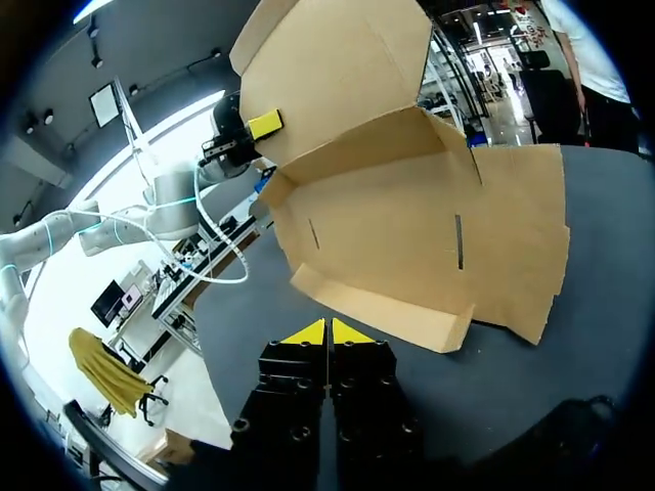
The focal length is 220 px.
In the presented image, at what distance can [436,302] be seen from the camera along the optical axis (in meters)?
0.179

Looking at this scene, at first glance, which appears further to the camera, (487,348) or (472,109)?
(472,109)

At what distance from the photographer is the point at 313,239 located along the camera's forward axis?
0.961ft

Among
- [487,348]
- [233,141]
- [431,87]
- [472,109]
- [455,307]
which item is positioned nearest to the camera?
[487,348]

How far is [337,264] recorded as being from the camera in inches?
10.96

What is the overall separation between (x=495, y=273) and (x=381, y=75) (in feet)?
0.513

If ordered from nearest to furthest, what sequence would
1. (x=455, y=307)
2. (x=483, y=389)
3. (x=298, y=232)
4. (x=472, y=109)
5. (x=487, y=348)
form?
1. (x=483, y=389)
2. (x=487, y=348)
3. (x=455, y=307)
4. (x=298, y=232)
5. (x=472, y=109)

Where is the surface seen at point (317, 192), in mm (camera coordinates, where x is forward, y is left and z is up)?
(246, 14, 62)

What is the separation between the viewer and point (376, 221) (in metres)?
0.198

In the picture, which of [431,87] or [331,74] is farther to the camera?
[431,87]

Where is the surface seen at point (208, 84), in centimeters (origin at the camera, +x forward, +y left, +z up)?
(237.1, 199.4, 265.1)

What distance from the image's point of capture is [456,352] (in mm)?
139

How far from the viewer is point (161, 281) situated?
145.4 cm

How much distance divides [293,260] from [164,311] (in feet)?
3.913

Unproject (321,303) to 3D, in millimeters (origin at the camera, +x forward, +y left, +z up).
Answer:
(284, 10, -78)

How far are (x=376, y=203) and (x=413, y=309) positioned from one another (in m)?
0.112

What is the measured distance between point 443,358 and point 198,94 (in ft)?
13.059

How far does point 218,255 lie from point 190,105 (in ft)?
8.553

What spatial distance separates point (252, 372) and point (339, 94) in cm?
31.4

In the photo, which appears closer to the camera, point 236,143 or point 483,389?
point 483,389

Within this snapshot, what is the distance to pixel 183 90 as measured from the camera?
213.1 cm

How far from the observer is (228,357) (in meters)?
0.279

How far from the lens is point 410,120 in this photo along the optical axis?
0.112 m
